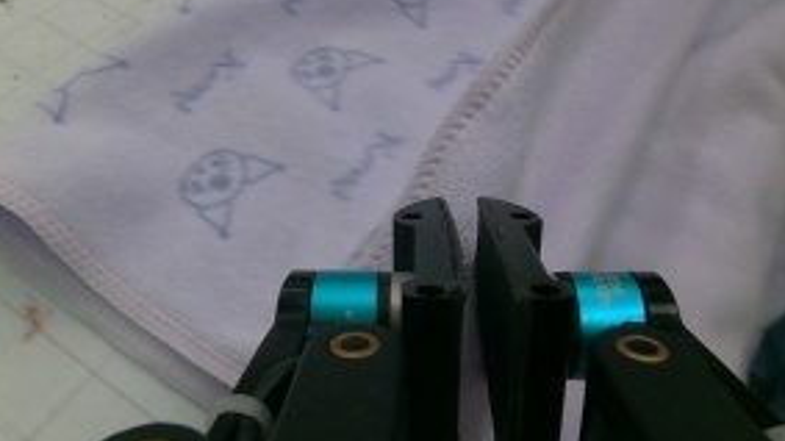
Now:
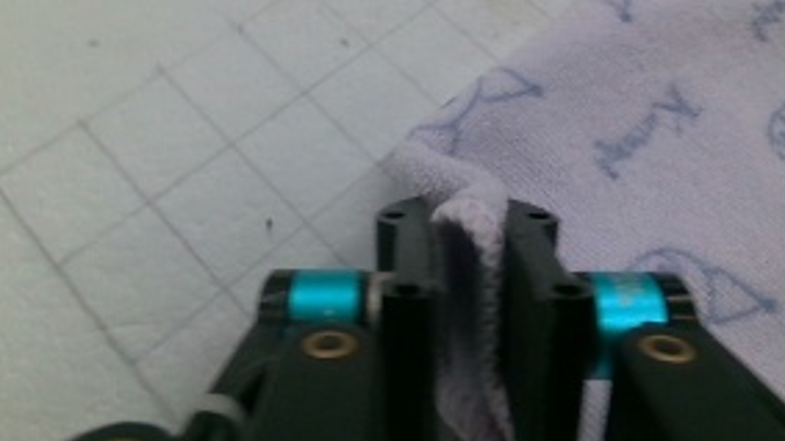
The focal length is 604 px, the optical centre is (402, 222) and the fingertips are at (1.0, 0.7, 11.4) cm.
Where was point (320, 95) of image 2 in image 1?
out of view
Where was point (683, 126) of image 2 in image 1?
[234, 74]
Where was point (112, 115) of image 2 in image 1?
out of view
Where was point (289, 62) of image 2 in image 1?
out of view
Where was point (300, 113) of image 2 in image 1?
out of view
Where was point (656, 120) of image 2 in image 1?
[215, 74]
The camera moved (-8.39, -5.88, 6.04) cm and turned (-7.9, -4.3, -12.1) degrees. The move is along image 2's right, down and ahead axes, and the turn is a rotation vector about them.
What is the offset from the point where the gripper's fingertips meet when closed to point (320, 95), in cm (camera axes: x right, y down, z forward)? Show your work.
Match in image 1: out of view, so can't triangulate
Estimated depth ≈ 12.9 cm
Right of the camera = (x − centre x) × depth / focal length = (320 − 402) × 12.9 / 604 = -1.8 cm
Down from the camera = (y − centre y) × depth / focal length = (95 − 222) × 12.9 / 604 = -2.7 cm
From the fingertips = (right, down, depth) − fingertips = (-1.8, -2.7, 12.9) − (1.0, 0.7, 11.4) = (-2.8, -3.4, 1.5) cm
Is that point where the fingertips would close? no
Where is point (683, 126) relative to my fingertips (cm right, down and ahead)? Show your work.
Match in image 1: (234, 74)
Lens distortion: small
Corrected for the turn = (234, 74) rotated by (7.9, 4.3, 12.1) degrees = (319, -43)
Parallax in x = 319 − 683 = -364 px
Pixels from centre = 319 − 402 = -83 px
Depth = (focal length × move right − pixels from centre × move ahead) / parallax = (604 × (-8.39) − (-83) × 6.04) / (-364) = (-5067.56 − (-501.32)) / (-364) = -4566.24 / (-364) = 12.5 cm
Right of the camera = (x − centre x) × depth / focal length = (683 − 402) × 12.5 / 604 = 5.8 cm
Down from the camera = (y − centre y) × depth / focal length = (126 − 222) × 12.5 / 604 = -2.0 cm
From the fingertips = (right, down, depth) − fingertips = (5.8, -2.0, 12.5) − (1.0, 0.7, 11.4) = (4.8, -2.7, 1.1) cm
Is that point where the fingertips would close? no
